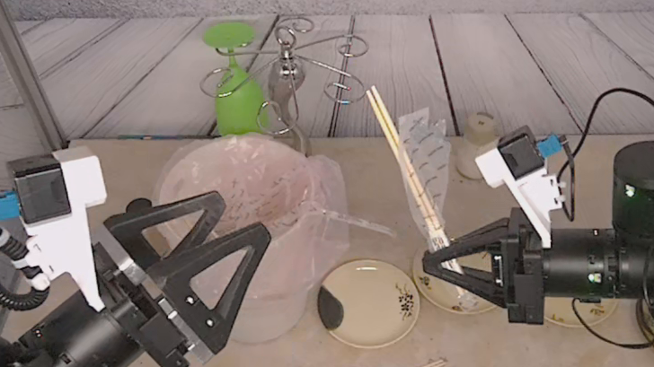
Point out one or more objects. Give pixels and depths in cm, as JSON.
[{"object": "chrome cup holder stand", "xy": [289, 58], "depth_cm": 92.6}]
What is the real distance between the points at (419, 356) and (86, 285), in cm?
65.0
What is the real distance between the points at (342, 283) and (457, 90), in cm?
41.2
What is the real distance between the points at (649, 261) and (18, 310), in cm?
44.0
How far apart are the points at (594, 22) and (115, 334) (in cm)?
94.6
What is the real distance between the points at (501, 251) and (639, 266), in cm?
10.2
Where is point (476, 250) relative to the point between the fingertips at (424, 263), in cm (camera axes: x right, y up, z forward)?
3.9, 1.4, -3.3
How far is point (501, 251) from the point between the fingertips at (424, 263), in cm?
7.5
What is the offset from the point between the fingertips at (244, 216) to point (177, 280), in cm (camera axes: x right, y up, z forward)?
-2.8, -3.3, -7.1
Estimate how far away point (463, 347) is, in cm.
96.8
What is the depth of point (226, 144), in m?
0.90
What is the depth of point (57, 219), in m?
0.38
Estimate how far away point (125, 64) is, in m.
1.15
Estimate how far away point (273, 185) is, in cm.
85.6
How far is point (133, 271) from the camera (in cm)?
40.9
